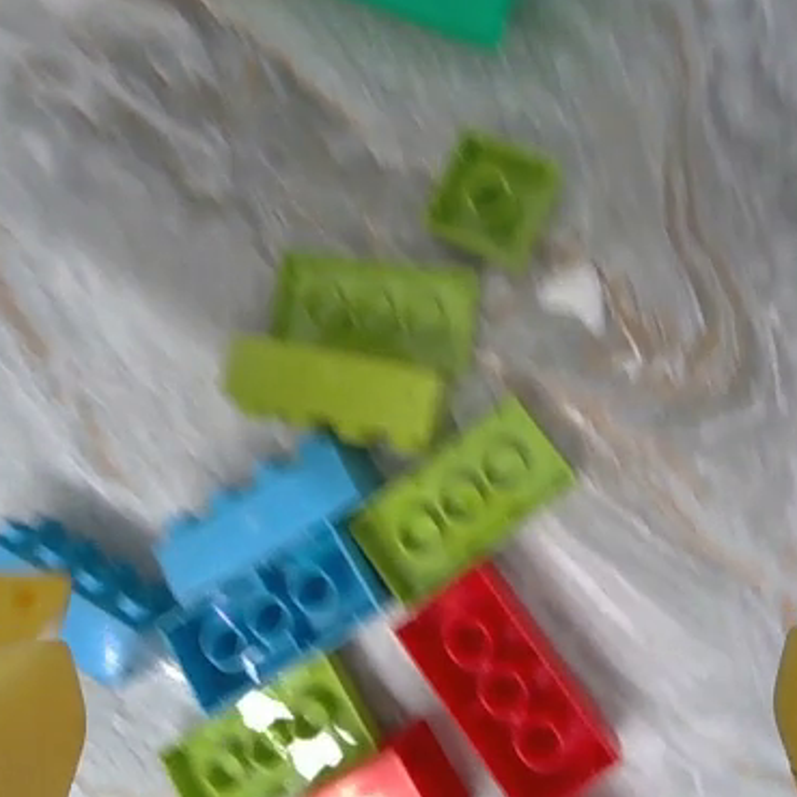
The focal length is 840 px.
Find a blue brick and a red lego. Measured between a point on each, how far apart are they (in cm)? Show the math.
Blue brick: at (322, 483), depth ≈ 23.8 cm
Red lego: at (474, 642), depth ≈ 23.5 cm
Difference across the image ≈ 6.2 cm
Depth difference = 23.8 - 23.5 = 0.3 cm
Distance = √(difference across the image² + depth difference²) = √(6.2² + 0.3²) = 6.2 cm
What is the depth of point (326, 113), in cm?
28.5
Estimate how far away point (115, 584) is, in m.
0.259
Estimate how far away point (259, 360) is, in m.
0.246
